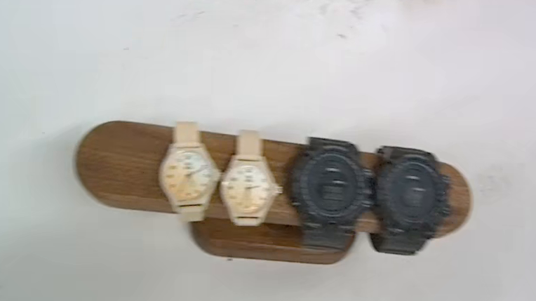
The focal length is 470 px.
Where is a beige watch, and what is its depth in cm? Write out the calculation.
Pixel: (249, 188)
Endpoints: (220, 190), (269, 170)
Size in the image = sqrt((269 - 220)^2 + (190 - 170)^2) = 53 px
Actual size: about 3.2 cm
Distance from the camera = focal length * actual size / size in the image = 470 * 3.2 / 53 = 28.4 cm
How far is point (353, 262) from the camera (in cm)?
37.8
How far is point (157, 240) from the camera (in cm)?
35.3
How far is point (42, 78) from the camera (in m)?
0.398
